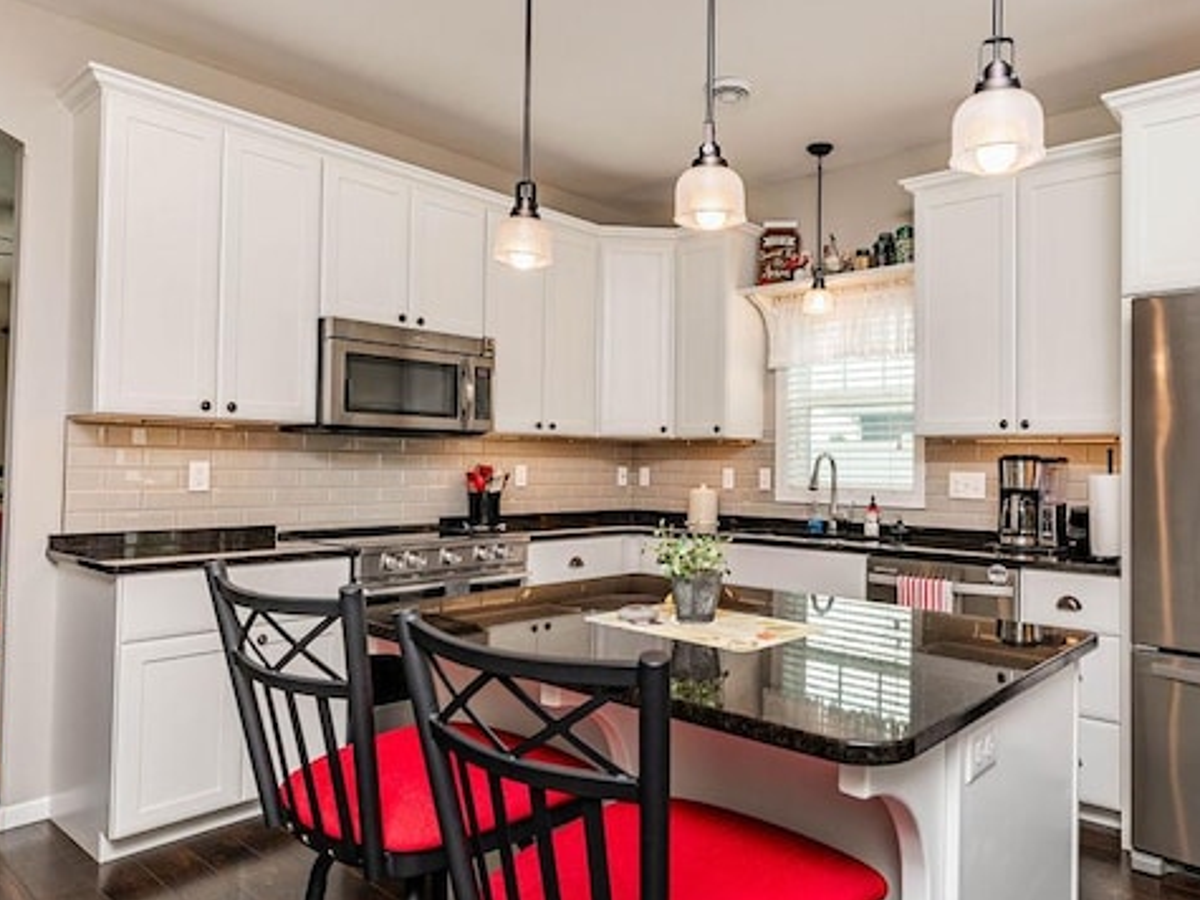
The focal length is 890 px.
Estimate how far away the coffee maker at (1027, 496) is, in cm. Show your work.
Endpoints: (1032, 454), (1032, 551)
Real size ≈ 39.9 cm
Size in the image = 551 − 454 = 97 px
Depth = focal length × real size ÷ size in the image = 890 × 39.9 ÷ 97 = 366.1 cm
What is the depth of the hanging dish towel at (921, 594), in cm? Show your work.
Endpoints: (896, 591), (954, 596)
Real size ≈ 23.1 cm
Size in the image = √((954 − 896)² + (596 − 591)²) = 58 px
Depth = focal length × real size ÷ size in the image = 890 × 23.1 ÷ 58 = 354.5 cm
